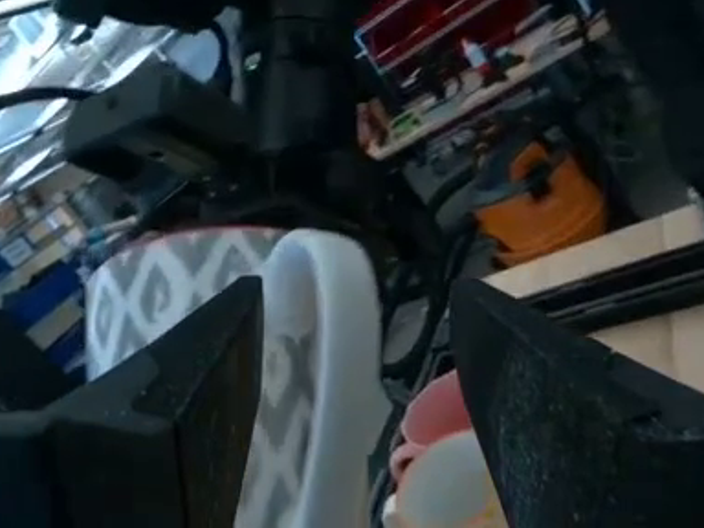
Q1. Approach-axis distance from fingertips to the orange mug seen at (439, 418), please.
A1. Roughly 31.0 cm ahead of the tips.

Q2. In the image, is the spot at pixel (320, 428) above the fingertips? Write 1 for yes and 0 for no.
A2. 0.

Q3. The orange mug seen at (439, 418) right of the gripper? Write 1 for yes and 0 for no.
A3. 1

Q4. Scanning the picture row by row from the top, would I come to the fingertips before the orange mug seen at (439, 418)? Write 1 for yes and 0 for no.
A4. 1.

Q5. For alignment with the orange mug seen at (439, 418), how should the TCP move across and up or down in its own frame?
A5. Shift 9.4 cm right and 28.5 cm down.

